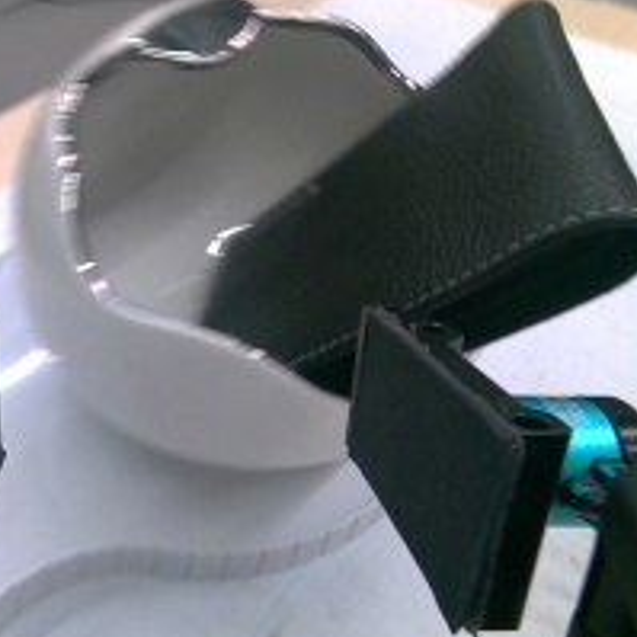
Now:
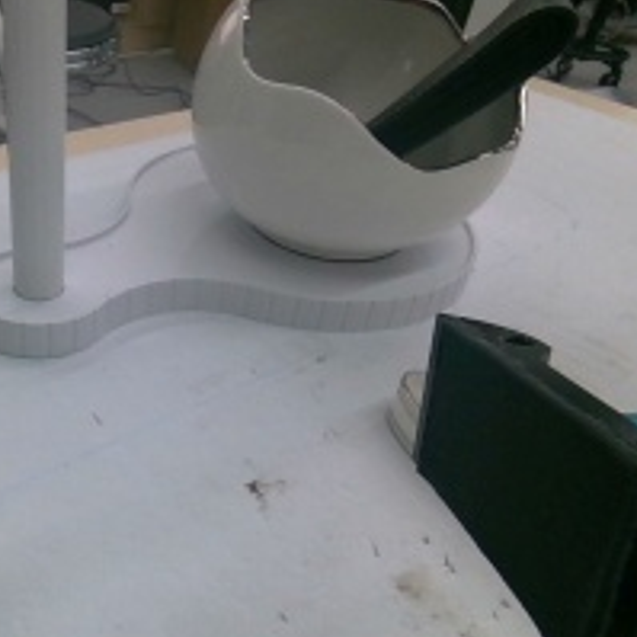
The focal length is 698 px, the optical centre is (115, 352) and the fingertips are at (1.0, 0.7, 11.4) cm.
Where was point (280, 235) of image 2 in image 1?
[162, 448]
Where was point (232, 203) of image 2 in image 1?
[94, 409]
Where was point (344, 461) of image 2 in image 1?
out of view
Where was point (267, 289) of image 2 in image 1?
[169, 548]
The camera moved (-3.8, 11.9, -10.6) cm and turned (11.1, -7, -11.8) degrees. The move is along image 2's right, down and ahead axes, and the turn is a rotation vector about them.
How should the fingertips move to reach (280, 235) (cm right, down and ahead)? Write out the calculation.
In image 1: (162, 448)
Lens distortion: small
Without the rotation = (162, 448) rotated by (-11.1, 7, 11.8) degrees = (216, 610)
Parallax in y = 610 − 235 = 375 px
Pixels from centre = 610 − 352 = 258 px
Depth = (focal length × move down − pixels from centre × move ahead) / parallax = (698 × 11.9 − 258 × (-10.6)) / 375 = (8306.2 − (-2734.8)) / 375 = 11041 / 375 = 29.4 cm
Right of the camera = (x − centre x) × depth / focal length = (280 − 115) × 29.4 / 698 = 6.9 cm
Down from the camera = (y − centre y) × depth / focal length = (235 − 352) × 29.4 / 698 = -4.9 cm
Offset = (right, down, depth) − fingertips = (6.9, -4.9, 29.4) − (1.0, 0.7, 11.4) = (5.9, -5.6, 18.0) cm
Between the fingers? no
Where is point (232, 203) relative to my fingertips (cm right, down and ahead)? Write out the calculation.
In image 1: (94, 409)
Lens distortion: small
Without the rotation = (94, 409) rotated by (-11.1, 7, 11.8) degrees = (154, 552)
Parallax in y = 552 − 203 = 349 px
Pixels from centre = 552 − 352 = 200 px
Depth = (focal length × move down − pixels from centre × move ahead) / parallax = (698 × 11.9 − 200 × (-10.6)) / 349 = (8306.2 − (-2120)) / 349 = 10426.2 / 349 = 29.9 cm
Right of the camera = (x − centre x) × depth / focal length = (232 − 115) × 29.9 / 698 = 5.0 cm
Down from the camera = (y − centre y) × depth / focal length = (203 − 352) × 29.9 / 698 = -6.4 cm
Offset = (right, down, depth) − fingertips = (5.0, -6.4, 29.9) − (1.0, 0.7, 11.4) = (4.0, -7.1, 18.5) cm
Between the fingers? no
